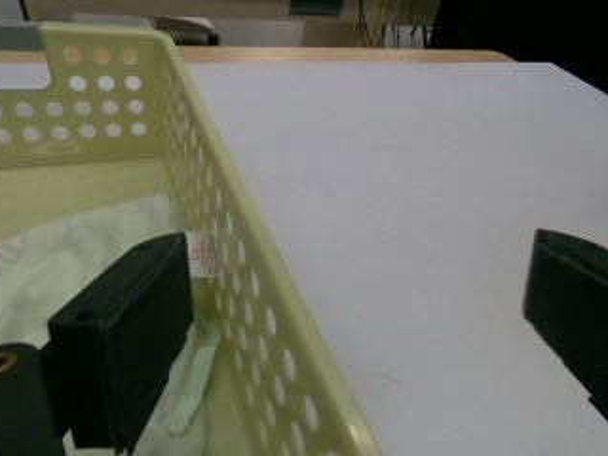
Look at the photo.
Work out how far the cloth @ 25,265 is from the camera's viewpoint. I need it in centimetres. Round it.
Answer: 18 centimetres
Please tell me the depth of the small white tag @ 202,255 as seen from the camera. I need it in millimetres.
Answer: 181 millimetres
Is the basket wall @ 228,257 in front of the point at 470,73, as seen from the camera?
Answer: yes
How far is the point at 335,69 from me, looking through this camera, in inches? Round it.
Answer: 18 inches
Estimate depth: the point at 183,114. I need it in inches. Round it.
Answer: 8 inches
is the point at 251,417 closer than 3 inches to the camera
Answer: no
